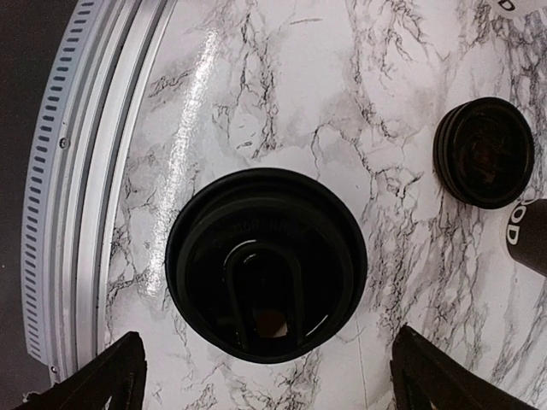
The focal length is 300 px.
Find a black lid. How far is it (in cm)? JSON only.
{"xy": [267, 256], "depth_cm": 10.9}
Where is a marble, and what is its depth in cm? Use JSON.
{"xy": [333, 91], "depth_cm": 22.8}
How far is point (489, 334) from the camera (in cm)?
24.6
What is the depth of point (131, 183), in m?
0.24
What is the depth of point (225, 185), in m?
0.12
